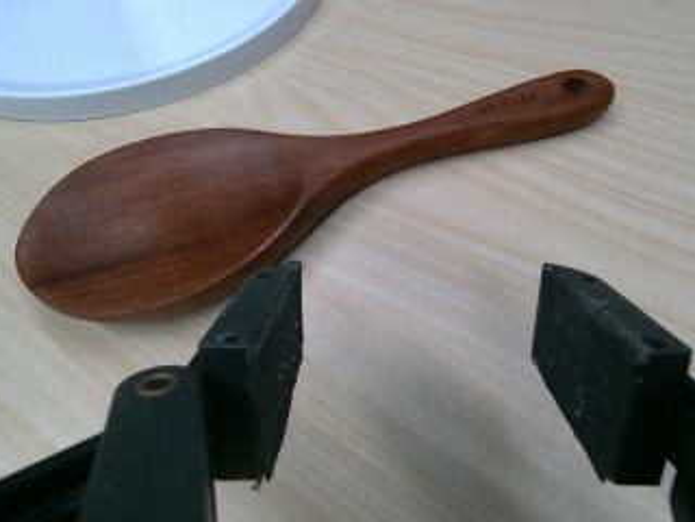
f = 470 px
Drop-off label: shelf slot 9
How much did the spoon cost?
The photo can't show what the spoon cost, so I can't tell.

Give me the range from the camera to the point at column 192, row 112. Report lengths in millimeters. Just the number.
205

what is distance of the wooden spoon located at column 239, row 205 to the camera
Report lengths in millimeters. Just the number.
158

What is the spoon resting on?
The spoon is resting on a pale surface with a wood-grain pattern.

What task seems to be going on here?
A gripper seems to be getting ready to pick up a utensil.

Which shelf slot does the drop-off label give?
The label gives shelf slot 9.

